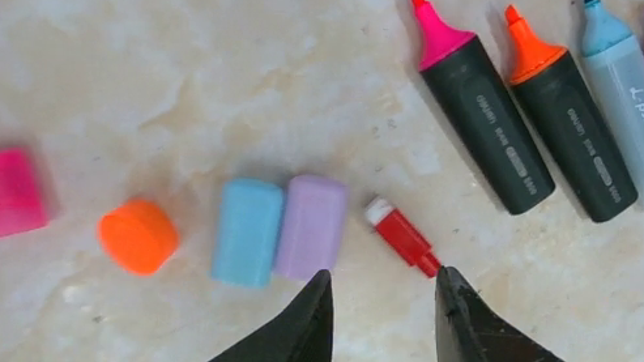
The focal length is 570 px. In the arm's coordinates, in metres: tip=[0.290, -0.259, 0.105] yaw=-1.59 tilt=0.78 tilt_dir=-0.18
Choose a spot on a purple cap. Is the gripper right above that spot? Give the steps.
Purple cap: at (315, 213)
Going straight down, the gripper lands at: (353, 231)
Offset right in the image ≈ -0.016 m
Offset up in the image ≈ 0.010 m
Image right, in the arm's axes = (cos(yaw), sin(yaw)) = (cos(-1.59), sin(-1.59)) = (-0.019, -1.000)
Image up, in the arm's axes = (-sin(yaw), cos(yaw)) = (1.000, -0.019)
Move = offset right · image right + offset up · image up = -0.016 · (-0.019, -1.000) + 0.010 · (1.000, -0.019) = (0.010, 0.016) m
Target = tip + move = (0.290, -0.259) + (0.010, 0.016) = (0.300, -0.243) m
Distance to move = √(0.010² + 0.016²) = 0.019 m
Lined up (within 0.02 m)? 0.019 < 0.02, so yes
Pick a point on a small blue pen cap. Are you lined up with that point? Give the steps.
Small blue pen cap: at (250, 220)
Going straight down, the gripper lands at: (353, 231)
Offset right in the image ≈ -0.041 m
Offset up in the image ≈ 0.008 m
Image right, in the arm's axes = (cos(yaw), sin(yaw)) = (cos(-1.59), sin(-1.59)) = (-0.019, -1.000)
Image up, in the arm's axes = (-sin(yaw), cos(yaw)) = (1.000, -0.019)
Move = offset right · image right + offset up · image up = -0.041 · (-0.019, -1.000) + 0.008 · (1.000, -0.019) = (0.009, 0.041) m
Target = tip + move = (0.290, -0.259) + (0.009, 0.041) = (0.299, -0.218) m
Distance to move = √(0.009² + 0.041²) = 0.042 m
Lined up (within 0.02 m)? 0.042 ≥ 0.02, so no
